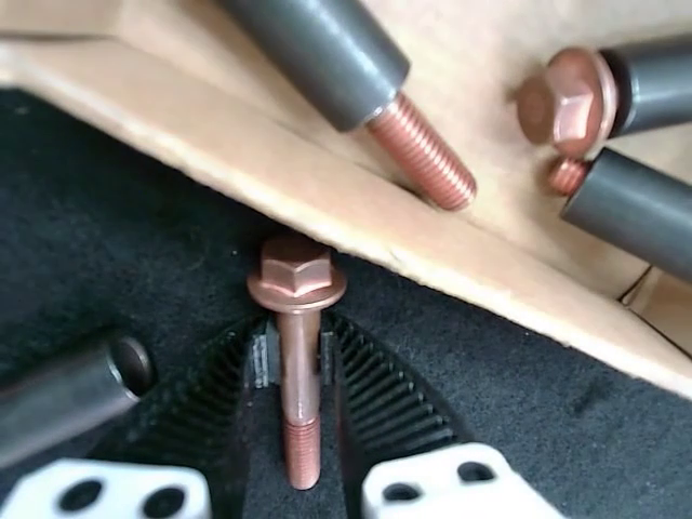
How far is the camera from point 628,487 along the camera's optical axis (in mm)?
158

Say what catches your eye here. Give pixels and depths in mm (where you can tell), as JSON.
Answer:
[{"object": "loose sleeve", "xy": [65, 395], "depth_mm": 116}, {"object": "cardboard box", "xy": [324, 204]}]

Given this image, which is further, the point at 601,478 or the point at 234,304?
the point at 601,478

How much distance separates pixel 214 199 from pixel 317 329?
1.53 inches

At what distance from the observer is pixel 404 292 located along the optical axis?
0.414 ft

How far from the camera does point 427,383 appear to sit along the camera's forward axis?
10.0 centimetres

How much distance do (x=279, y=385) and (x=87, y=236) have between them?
59 millimetres

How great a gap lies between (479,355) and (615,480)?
70mm

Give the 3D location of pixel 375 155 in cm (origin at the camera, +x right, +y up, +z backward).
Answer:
(0.7, 2.5, -11.6)

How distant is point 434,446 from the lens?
0.087 m

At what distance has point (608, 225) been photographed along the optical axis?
0.114 m

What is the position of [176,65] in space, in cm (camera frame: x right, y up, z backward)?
(-3.6, 4.1, -10.4)

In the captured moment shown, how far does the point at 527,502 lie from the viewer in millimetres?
73

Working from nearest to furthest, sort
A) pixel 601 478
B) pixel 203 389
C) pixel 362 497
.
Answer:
pixel 362 497
pixel 203 389
pixel 601 478

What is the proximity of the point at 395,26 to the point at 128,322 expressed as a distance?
0.093 metres

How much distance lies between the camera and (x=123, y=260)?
116 mm

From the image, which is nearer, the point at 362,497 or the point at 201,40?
the point at 362,497

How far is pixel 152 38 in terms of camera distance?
102 millimetres
